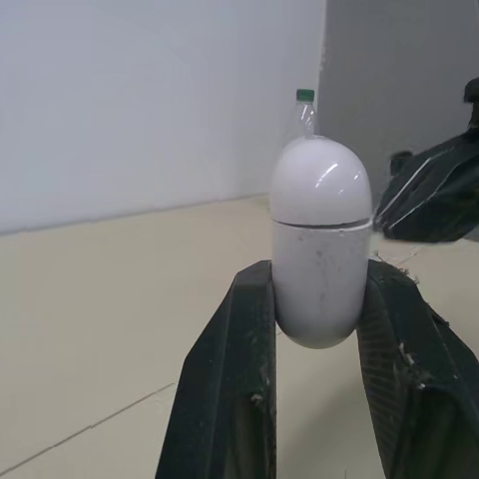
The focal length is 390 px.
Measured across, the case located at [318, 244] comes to 0.8 inches.
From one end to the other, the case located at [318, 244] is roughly 1.8 inches.
